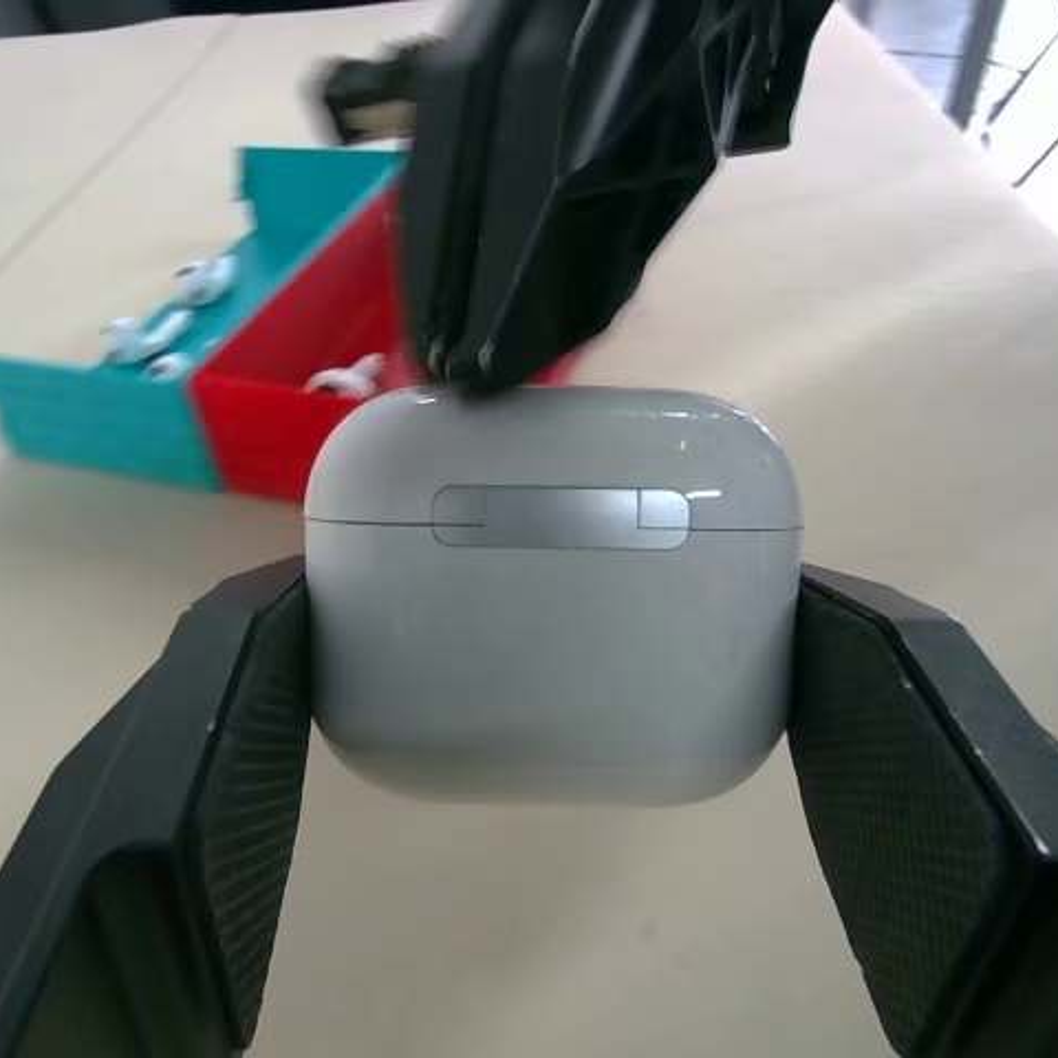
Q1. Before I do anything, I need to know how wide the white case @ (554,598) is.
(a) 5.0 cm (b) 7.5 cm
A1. (a)

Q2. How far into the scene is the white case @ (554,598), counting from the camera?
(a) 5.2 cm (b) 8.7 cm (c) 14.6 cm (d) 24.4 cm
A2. (b)

